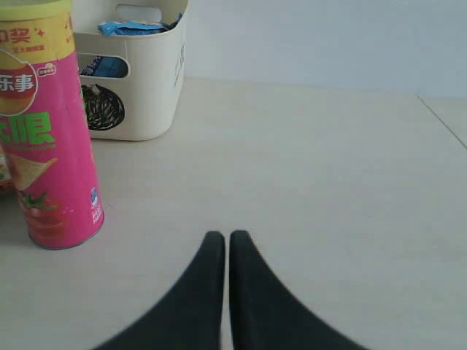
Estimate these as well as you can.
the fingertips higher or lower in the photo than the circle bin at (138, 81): lower
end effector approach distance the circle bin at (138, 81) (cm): 32.0
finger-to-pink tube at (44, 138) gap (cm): 20.1
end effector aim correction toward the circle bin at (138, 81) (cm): left 10.4, up 1.2
